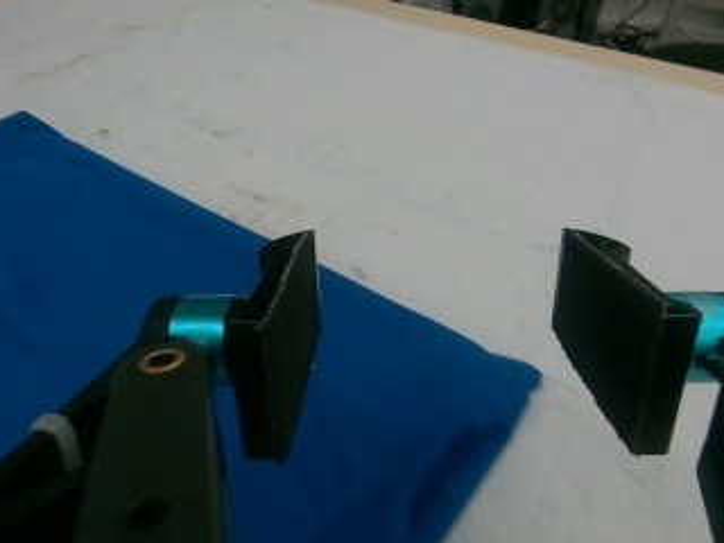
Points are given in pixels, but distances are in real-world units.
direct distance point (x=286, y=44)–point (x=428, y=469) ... 0.36 m
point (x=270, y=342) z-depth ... 0.08 m
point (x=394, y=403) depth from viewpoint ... 0.18 m
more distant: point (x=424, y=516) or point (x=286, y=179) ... Point (x=286, y=179)
